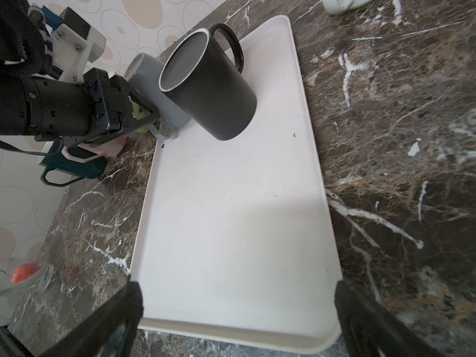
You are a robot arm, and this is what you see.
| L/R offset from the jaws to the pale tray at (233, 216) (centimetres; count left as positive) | +0.6 |
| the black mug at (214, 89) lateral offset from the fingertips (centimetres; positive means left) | +2.6 |
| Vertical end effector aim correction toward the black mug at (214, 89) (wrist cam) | up |
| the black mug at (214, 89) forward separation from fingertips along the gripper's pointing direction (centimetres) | 17.4 |
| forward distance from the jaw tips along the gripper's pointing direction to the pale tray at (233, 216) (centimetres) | 12.0 |
